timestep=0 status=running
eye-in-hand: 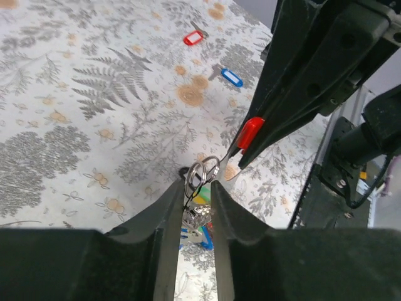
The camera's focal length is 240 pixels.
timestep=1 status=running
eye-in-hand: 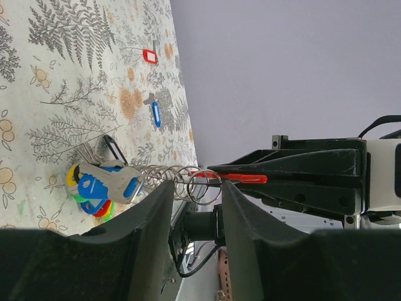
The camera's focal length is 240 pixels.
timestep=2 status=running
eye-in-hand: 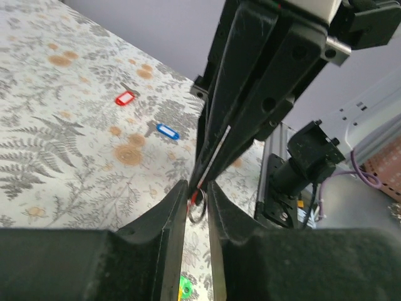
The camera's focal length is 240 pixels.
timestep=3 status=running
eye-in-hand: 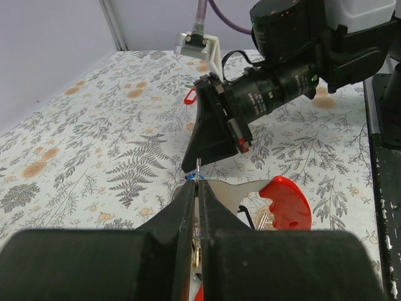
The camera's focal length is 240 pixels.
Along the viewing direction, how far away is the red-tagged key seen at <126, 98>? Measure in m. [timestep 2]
Roughly 0.486 m
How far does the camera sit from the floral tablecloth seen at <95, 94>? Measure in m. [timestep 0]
Roughly 0.330 m
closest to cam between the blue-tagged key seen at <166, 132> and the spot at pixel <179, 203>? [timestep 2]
The spot at pixel <179, 203>
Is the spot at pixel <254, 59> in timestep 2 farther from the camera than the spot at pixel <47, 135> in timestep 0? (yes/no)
No
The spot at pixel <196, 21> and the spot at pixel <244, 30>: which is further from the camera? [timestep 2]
The spot at pixel <196, 21>
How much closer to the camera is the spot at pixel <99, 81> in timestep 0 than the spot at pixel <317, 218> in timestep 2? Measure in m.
0.151 m
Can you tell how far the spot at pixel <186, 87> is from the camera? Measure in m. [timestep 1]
Roughly 0.763 m
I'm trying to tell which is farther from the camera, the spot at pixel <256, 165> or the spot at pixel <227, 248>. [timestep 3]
The spot at pixel <256, 165>
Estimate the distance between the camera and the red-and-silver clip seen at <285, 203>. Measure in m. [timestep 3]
Roughly 0.164 m
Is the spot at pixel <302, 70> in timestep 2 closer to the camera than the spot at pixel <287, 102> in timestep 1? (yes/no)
Yes
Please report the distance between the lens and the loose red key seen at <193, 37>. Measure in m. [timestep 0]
Roughly 0.470 m
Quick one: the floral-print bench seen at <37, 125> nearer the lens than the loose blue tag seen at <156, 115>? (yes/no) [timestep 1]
Yes
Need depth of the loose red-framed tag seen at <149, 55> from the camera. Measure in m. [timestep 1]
Roughly 0.459 m
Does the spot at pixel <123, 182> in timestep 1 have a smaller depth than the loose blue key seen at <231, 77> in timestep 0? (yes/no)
Yes
